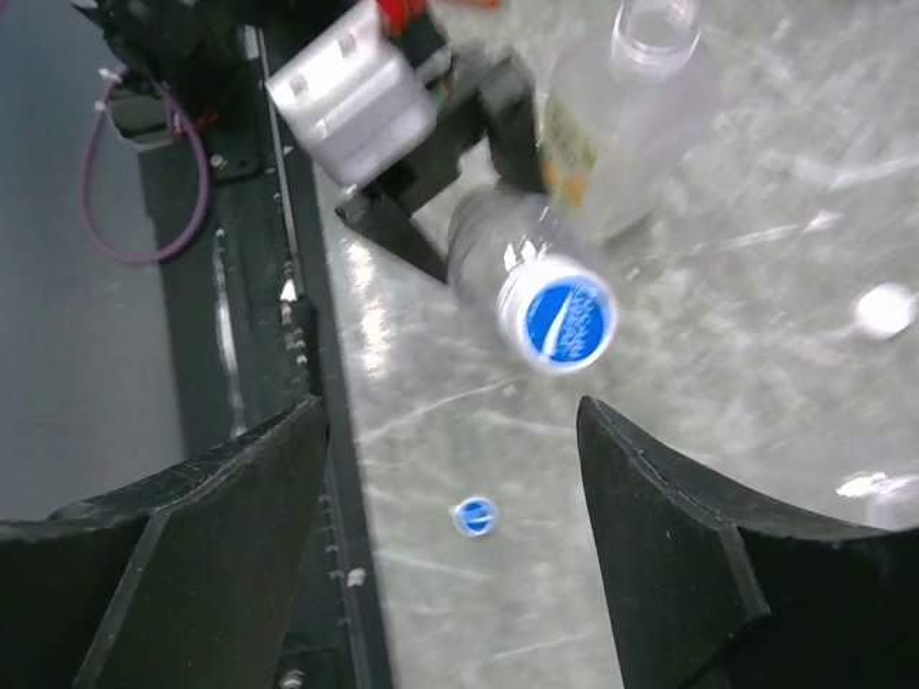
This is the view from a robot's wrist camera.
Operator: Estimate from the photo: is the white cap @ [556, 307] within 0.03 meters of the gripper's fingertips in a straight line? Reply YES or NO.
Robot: NO
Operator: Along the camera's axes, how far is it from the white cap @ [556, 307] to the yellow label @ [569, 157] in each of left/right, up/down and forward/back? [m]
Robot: Right 0.039 meters / up 0.109 meters / forward 0.203 meters
